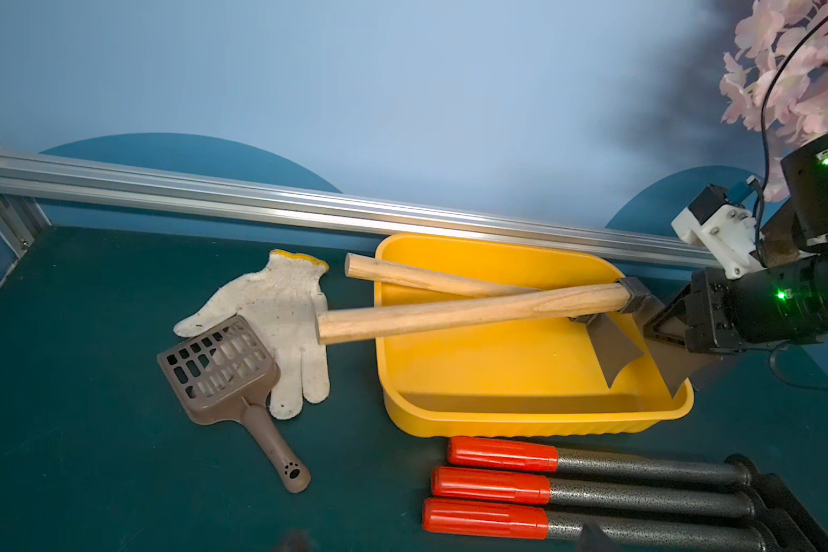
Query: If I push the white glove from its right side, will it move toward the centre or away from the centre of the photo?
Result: away from the centre
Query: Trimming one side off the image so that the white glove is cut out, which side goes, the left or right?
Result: left
